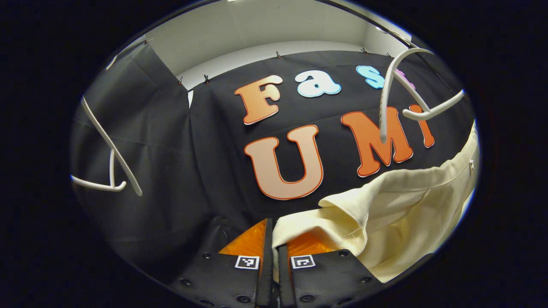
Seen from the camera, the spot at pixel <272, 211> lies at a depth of five hundred thirty-six millimetres.
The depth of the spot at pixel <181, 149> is five hundred sixty-seven millimetres.
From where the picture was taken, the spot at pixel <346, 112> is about five hundred four millimetres away.
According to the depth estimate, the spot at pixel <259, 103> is six hundred thirty-four millimetres from the camera.
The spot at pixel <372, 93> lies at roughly four hundred eighty-five millimetres from the camera.
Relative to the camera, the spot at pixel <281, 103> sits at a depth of six hundred three millimetres.
